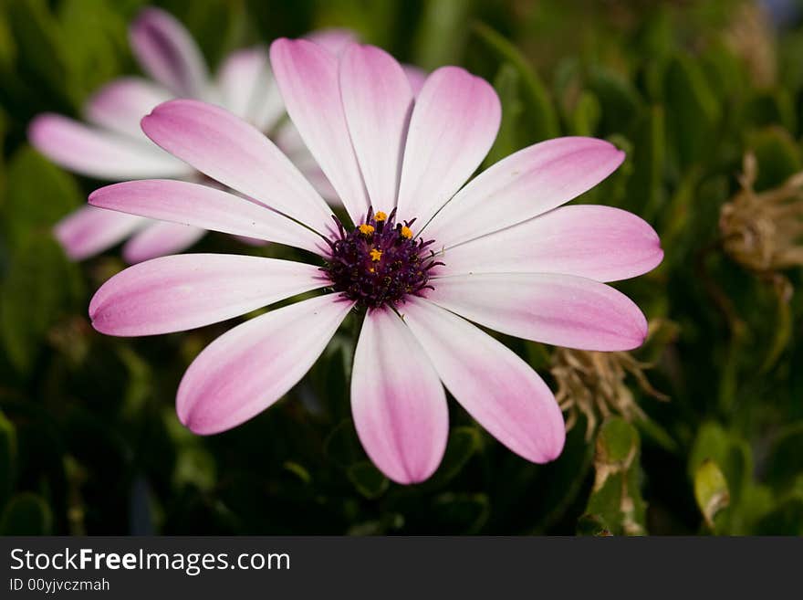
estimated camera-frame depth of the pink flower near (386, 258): 17.1 cm
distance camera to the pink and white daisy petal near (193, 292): 15.5 cm
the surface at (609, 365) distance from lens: 17.9 cm
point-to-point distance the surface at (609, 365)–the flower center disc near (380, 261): 3.2 cm
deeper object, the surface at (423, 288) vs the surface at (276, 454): The surface at (276, 454)
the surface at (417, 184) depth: 17.4 cm
